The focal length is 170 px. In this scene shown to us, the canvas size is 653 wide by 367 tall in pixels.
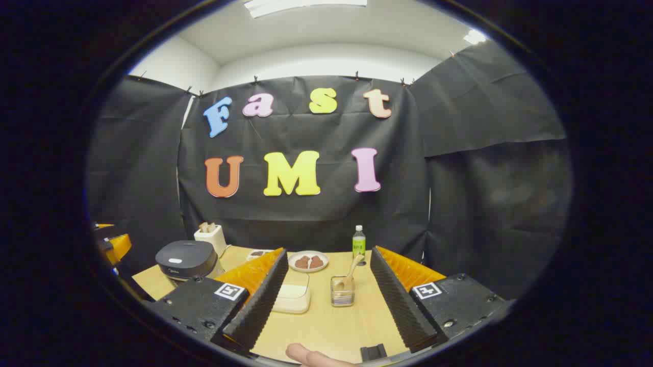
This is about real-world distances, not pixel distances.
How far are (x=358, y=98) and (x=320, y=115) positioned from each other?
345mm

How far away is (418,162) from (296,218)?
35.41 inches

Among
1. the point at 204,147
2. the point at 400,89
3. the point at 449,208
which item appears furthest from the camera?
the point at 400,89

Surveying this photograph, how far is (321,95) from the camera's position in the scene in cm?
103.9

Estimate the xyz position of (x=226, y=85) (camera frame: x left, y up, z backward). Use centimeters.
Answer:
(96.8, 112.2, -105.4)

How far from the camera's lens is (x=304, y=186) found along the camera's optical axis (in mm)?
1010

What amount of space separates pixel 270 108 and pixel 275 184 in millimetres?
637

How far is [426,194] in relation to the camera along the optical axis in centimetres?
94.6

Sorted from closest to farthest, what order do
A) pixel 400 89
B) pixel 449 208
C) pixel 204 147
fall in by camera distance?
pixel 449 208 < pixel 204 147 < pixel 400 89

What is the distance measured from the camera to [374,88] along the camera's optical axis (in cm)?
104.0

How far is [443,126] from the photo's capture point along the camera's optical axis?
770 mm

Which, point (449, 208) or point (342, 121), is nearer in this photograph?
point (449, 208)

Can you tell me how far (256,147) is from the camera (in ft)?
3.29

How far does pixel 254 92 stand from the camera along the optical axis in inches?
39.61

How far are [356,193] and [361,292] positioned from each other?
64.6cm

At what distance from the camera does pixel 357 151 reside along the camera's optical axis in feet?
3.26

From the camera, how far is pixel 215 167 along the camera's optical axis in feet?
3.06

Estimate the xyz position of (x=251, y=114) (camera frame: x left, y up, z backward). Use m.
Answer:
(0.551, 0.605, -0.997)

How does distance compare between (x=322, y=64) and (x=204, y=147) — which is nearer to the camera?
(x=204, y=147)

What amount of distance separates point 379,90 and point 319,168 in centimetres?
87.0

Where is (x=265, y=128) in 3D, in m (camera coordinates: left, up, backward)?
(0.419, 0.460, -1.004)

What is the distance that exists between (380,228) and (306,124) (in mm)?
918
